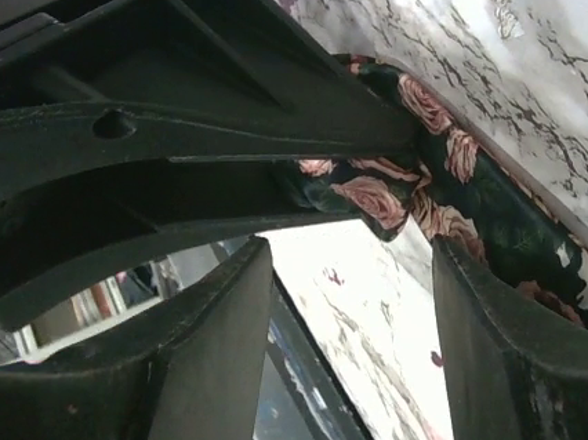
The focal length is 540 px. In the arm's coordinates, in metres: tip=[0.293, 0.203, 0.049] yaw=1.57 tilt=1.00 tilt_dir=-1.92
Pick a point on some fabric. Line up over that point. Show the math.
Fabric: pixel (460, 196)
Spot straight below the gripper: (411, 219)
Offset right in the picture ≈ 0.011 m
Offset up in the picture ≈ 0.011 m
Picture right, in the arm's axes = (cos(yaw), sin(yaw)) = (cos(1.57), sin(1.57)) = (0.001, 1.000)
Picture up, in the arm's axes = (-sin(yaw), cos(yaw)) = (-1.000, 0.001)
Move = offset right * picture right + offset up * picture up = 0.011 * (0.001, 1.000) + 0.011 * (-1.000, 0.001) = (-0.011, 0.011) m
New position = tip + move = (0.293, 0.203) + (-0.011, 0.011) = (0.282, 0.214) m
Distance to move = sqrt((-0.011)^2 + 0.011^2) = 0.016 m
Lined up already (within 0.02 m)? 0.016 < 0.02, so yes
